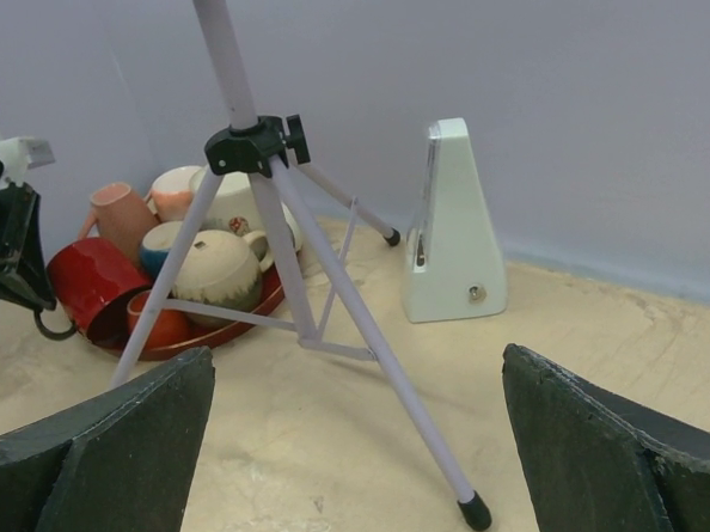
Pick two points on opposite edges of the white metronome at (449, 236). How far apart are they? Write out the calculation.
Physical size ≈ 20.2 cm
Edge pixels: (438, 122), (457, 319)
Apparent size = √((457 - 438)² + (319 - 122)²) = 198 px
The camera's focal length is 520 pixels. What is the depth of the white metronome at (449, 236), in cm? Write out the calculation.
Depth = focal length × physical size / apparent size = 520 × 20.2 / 198 = 53.1 cm
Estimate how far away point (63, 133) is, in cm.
77.3
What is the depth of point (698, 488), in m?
0.064
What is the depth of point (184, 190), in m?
0.657
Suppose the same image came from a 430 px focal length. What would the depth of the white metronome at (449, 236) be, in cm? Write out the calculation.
Depth = focal length × physical size / apparent size = 430 × 20.2 / 198 = 43.9 cm
